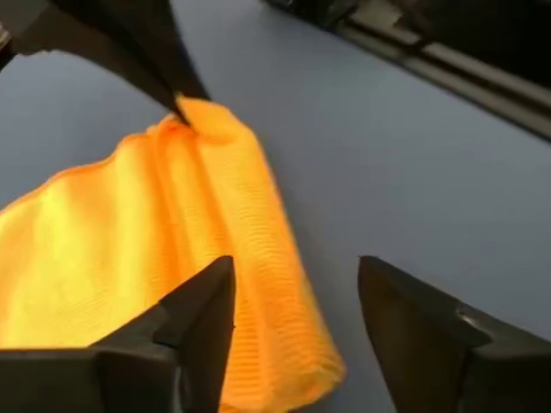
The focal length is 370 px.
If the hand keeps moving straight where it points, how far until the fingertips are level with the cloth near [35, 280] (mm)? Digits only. 66
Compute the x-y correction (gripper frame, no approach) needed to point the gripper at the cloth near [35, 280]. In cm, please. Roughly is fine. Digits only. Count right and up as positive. -12, -4
